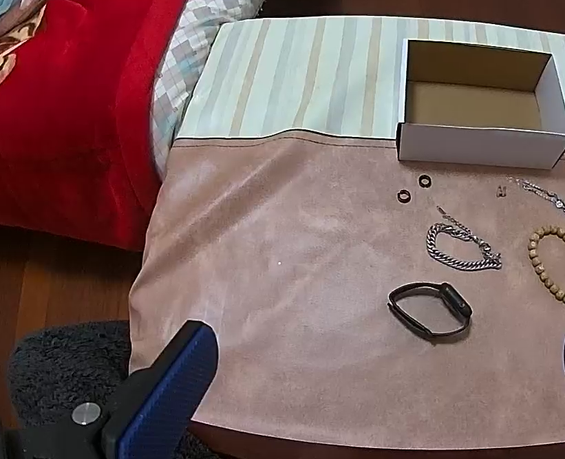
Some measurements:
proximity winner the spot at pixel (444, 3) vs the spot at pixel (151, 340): The spot at pixel (151, 340).
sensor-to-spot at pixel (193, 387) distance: 0.106 meters.
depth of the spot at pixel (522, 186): 0.403 meters.
